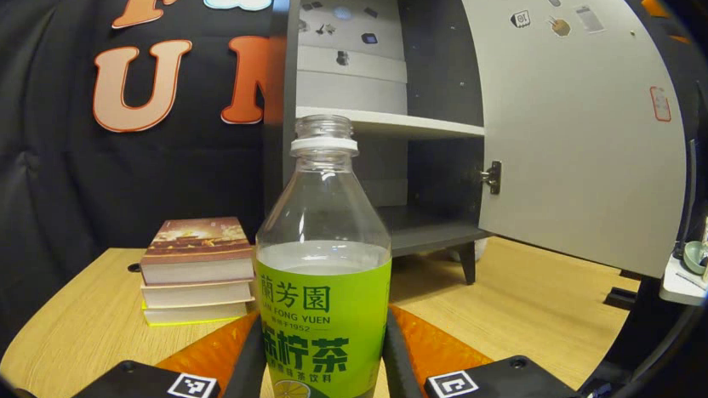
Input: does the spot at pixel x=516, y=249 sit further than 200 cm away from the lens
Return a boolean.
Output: False
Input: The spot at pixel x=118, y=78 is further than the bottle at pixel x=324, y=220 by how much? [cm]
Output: It's 40.6 cm farther away.
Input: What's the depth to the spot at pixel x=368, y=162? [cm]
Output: Roughly 64.4 cm.
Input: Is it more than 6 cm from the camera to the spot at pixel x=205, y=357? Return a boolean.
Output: True
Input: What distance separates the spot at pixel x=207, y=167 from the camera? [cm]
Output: About 68.2 cm from the camera.
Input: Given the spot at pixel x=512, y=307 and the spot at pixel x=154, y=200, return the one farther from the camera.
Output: The spot at pixel x=154, y=200 is more distant.
